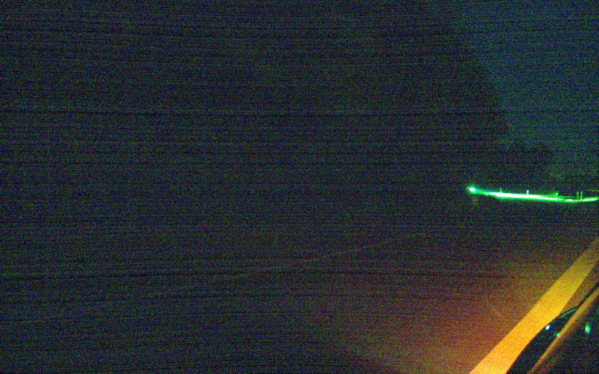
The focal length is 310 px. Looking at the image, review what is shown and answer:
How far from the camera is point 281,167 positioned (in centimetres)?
1169

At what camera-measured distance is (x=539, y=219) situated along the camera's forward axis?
14748 millimetres

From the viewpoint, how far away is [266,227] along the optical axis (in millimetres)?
8913

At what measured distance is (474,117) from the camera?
2451 cm

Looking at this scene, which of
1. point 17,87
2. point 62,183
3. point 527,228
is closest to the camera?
point 17,87

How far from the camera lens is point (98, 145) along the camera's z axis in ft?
24.4

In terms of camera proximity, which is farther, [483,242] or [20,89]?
[483,242]

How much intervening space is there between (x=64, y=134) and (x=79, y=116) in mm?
593

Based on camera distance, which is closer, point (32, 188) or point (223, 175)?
point (32, 188)

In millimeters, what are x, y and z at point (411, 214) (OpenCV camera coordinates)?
(4975, 1306, 13337)

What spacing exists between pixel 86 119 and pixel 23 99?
45.0 inches

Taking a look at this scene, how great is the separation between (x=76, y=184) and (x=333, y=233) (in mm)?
6777

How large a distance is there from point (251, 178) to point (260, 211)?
1.19m

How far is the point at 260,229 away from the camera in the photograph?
8508 millimetres

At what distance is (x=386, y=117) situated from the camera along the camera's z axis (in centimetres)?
1229

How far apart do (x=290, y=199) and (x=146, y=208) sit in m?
5.07

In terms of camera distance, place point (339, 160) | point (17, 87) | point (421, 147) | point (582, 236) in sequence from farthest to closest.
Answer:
point (421, 147) → point (339, 160) → point (582, 236) → point (17, 87)

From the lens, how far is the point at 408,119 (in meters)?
15.0

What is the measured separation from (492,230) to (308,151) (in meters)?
7.07

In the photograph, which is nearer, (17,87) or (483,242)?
(17,87)

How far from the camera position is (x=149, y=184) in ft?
28.1

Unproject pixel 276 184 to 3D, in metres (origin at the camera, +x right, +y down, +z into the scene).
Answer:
(-0.67, 0.04, 11.21)

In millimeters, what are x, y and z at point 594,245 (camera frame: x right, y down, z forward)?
(7720, 1543, 7990)
